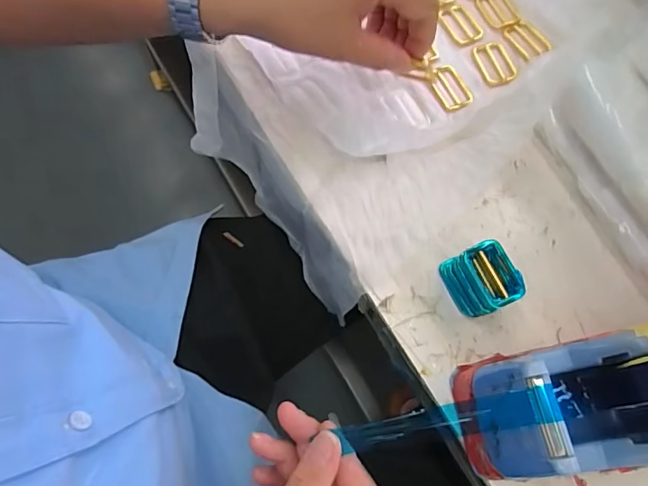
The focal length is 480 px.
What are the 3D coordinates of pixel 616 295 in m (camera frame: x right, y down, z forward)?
(0.223, 0.040, 0.362)

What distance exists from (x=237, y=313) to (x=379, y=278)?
6.34 inches

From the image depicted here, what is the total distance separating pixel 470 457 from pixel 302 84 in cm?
31.7

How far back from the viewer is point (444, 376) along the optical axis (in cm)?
33.6

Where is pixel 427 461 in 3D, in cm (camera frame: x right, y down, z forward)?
(10.4, 22.0, 48.0)

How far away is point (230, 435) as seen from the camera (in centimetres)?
39.1

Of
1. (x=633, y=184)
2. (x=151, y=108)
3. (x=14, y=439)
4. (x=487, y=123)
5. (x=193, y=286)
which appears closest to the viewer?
(x=14, y=439)

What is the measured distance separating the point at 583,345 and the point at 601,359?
0.043ft

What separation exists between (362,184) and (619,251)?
205 mm

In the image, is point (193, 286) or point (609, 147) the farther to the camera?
point (193, 286)

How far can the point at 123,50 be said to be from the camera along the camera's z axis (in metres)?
1.32

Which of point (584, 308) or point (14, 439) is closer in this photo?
point (14, 439)

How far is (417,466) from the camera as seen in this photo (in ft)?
1.59

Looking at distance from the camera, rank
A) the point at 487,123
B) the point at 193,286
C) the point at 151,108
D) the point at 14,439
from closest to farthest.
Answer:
the point at 14,439, the point at 487,123, the point at 193,286, the point at 151,108

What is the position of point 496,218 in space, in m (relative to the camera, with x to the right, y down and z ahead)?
(0.139, -0.020, 0.384)

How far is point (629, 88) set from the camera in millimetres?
351

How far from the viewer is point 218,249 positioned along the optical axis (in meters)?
0.48

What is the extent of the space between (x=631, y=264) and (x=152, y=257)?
40.9 centimetres

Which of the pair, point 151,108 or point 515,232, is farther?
point 151,108

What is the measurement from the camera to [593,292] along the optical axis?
36.4 centimetres

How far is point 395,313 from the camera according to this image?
351mm

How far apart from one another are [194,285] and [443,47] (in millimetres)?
317

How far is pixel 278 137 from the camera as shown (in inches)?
15.95
